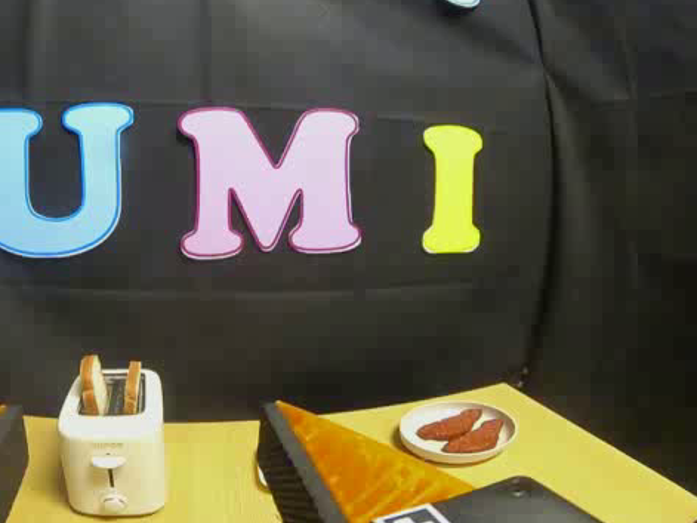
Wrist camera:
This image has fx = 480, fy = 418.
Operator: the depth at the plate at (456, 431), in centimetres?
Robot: About 75.3cm
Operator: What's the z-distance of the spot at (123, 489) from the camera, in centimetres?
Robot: About 46.1cm
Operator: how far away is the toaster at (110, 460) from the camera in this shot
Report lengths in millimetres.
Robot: About 446mm
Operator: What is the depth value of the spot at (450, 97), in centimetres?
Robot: About 102.4cm
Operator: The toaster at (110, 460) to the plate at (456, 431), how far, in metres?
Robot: About 0.537m
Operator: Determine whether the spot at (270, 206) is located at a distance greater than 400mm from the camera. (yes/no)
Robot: Yes
